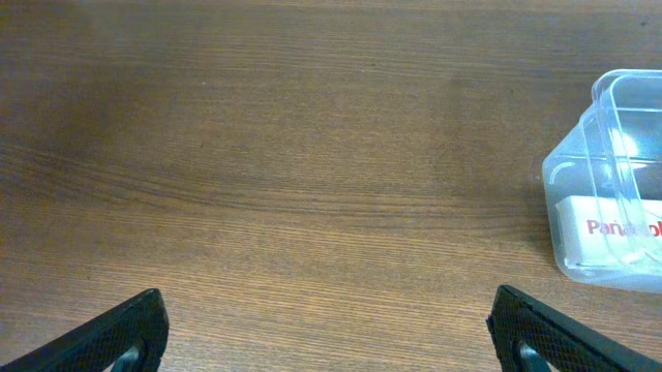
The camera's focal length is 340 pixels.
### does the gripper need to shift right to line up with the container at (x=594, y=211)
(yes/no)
yes

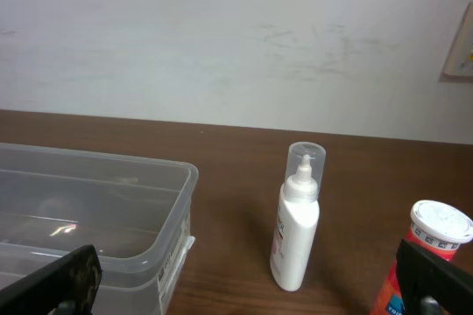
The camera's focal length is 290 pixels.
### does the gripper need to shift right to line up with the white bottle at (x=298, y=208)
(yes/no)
yes

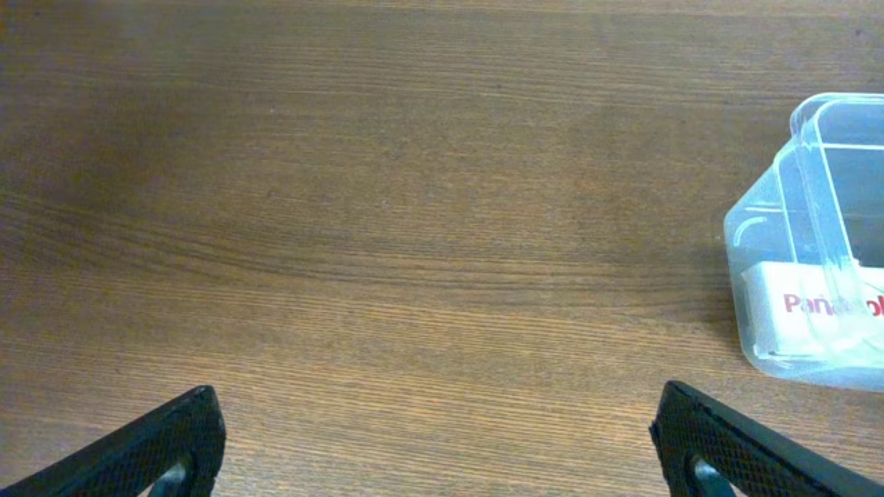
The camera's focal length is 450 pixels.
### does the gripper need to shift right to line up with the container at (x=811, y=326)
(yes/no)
yes

